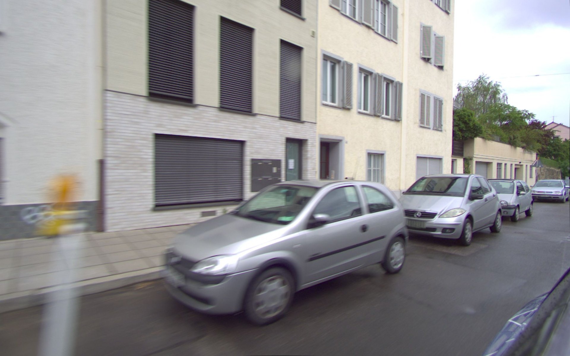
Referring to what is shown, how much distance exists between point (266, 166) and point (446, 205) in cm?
469

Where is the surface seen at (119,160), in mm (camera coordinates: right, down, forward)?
(-3399, -293, 6196)

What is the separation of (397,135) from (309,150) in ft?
20.5

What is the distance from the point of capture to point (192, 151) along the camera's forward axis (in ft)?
24.2

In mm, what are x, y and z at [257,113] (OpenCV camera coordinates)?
(-676, -1673, 8401)

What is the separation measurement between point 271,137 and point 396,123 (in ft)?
25.6

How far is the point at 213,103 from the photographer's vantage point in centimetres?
755

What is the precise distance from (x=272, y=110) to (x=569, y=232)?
8691mm

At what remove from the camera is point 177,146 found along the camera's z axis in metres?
7.13

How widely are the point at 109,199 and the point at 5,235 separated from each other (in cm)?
167

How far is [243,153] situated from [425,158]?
12.1m

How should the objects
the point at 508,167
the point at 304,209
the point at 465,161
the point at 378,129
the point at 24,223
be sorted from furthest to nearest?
the point at 508,167, the point at 465,161, the point at 378,129, the point at 24,223, the point at 304,209

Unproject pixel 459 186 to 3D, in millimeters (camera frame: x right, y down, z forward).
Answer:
(4476, 286, 7404)

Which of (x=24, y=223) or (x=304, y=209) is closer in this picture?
(x=304, y=209)

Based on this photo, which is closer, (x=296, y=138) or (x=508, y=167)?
(x=296, y=138)

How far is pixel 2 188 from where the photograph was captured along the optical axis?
17.5 ft

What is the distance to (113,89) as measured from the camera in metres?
6.11

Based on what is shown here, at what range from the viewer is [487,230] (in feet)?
26.6

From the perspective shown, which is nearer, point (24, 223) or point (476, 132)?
point (24, 223)

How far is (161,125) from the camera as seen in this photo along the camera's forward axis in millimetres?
6759

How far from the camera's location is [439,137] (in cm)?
1695

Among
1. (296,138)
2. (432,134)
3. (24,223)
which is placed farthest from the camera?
(432,134)

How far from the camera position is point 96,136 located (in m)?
6.09
